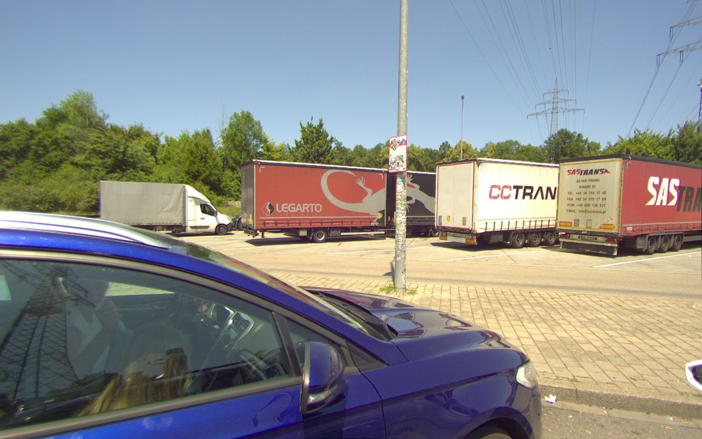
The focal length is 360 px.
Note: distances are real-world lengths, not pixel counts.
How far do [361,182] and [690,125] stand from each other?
38130 millimetres

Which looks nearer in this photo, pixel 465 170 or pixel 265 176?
pixel 465 170

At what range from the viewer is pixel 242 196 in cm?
1892

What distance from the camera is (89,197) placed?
93.1ft

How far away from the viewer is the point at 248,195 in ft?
57.7

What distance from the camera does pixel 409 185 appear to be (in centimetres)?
2205

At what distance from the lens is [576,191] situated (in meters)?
15.6

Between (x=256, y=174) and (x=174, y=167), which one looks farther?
(x=174, y=167)

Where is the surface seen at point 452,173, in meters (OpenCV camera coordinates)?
(4.63, -2.19, 16.78)

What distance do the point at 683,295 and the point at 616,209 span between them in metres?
8.18

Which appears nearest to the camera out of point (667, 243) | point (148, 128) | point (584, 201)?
point (584, 201)

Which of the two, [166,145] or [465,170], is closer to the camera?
[465,170]

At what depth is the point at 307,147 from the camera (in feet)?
142

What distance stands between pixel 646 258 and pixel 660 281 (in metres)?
5.90

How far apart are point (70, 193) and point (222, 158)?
59.7 feet

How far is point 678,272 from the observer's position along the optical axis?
1076 cm

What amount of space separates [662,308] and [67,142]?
2150 inches

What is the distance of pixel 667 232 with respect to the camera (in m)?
16.9

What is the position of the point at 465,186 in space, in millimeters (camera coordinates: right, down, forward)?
(4997, -1548, 16128)

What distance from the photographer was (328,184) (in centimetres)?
1928

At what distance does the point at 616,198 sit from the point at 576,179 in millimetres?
1819

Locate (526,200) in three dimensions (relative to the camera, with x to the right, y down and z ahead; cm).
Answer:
(849, -101, 1767)

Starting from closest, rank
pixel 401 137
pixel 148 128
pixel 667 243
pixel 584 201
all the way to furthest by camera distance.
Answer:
pixel 401 137 < pixel 584 201 < pixel 667 243 < pixel 148 128
